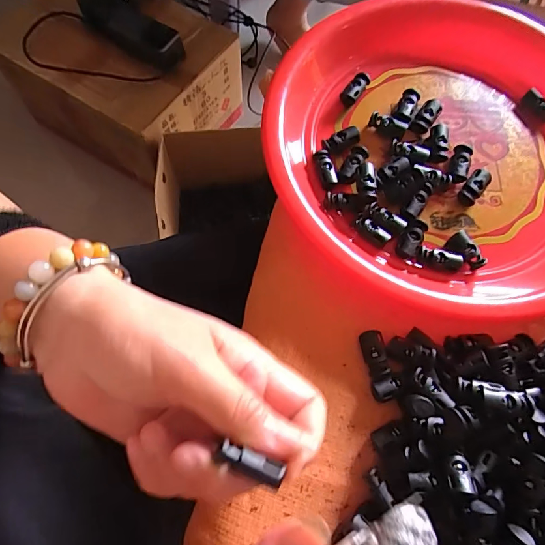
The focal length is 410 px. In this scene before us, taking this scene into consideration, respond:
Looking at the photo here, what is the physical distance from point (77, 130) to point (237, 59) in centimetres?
34.4

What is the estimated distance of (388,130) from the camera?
0.30m

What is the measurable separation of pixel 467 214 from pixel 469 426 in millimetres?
144

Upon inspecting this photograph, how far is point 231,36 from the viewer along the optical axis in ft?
2.43

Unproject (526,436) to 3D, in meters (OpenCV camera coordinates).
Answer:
(0.134, 0.086, 0.216)

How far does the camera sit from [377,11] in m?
0.32

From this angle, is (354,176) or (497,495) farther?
(354,176)

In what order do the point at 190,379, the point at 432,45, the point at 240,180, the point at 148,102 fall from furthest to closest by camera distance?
the point at 240,180 > the point at 148,102 > the point at 432,45 > the point at 190,379

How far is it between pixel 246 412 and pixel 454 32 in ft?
1.12

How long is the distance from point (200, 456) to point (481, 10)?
0.38 metres

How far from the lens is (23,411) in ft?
0.81

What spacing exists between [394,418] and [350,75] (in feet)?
0.85

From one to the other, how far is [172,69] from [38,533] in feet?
2.29

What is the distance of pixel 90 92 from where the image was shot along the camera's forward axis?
2.229 ft

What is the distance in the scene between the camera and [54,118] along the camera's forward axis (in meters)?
0.83

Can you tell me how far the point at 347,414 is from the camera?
0.24m

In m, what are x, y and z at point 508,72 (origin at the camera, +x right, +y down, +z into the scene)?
(0.195, -0.165, 0.337)

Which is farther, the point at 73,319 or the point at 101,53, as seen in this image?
the point at 101,53

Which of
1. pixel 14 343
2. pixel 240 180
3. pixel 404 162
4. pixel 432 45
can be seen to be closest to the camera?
pixel 14 343

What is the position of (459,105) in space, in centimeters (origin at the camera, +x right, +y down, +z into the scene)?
(14.6, -13.0, 31.8)

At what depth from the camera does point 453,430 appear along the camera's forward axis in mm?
221

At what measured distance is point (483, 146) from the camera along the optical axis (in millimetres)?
306

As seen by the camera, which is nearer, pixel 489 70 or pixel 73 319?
pixel 73 319
